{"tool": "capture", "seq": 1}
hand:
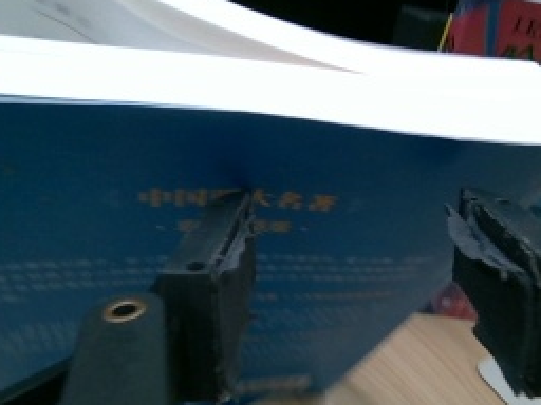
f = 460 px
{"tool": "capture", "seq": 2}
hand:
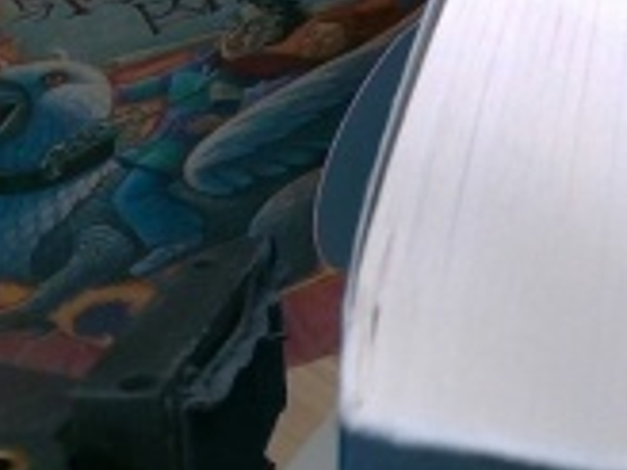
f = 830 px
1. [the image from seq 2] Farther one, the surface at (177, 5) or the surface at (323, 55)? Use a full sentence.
Between the surface at (177, 5) and the surface at (323, 55), the object deeper in the scene is the surface at (323, 55).
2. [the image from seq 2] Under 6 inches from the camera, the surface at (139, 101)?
No
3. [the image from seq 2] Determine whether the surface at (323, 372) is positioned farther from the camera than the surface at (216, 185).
Yes
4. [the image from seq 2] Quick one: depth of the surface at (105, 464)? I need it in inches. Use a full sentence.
The estimated depth of the surface at (105, 464) from the camera is 2.8 inches.
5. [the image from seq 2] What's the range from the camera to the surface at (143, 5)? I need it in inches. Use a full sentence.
The distance between the lens and the surface at (143, 5) is 7.3 inches.
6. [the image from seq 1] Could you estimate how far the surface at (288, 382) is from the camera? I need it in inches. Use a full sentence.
The depth of the surface at (288, 382) is 10.5 inches.
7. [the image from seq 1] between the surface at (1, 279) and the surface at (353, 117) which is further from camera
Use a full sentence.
Looking at the surface at (1, 279) and the surface at (353, 117), the one further back is the surface at (1, 279).
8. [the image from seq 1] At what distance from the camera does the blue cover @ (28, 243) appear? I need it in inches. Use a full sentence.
The camera sees the blue cover @ (28, 243) at a depth of 5.2 inches.
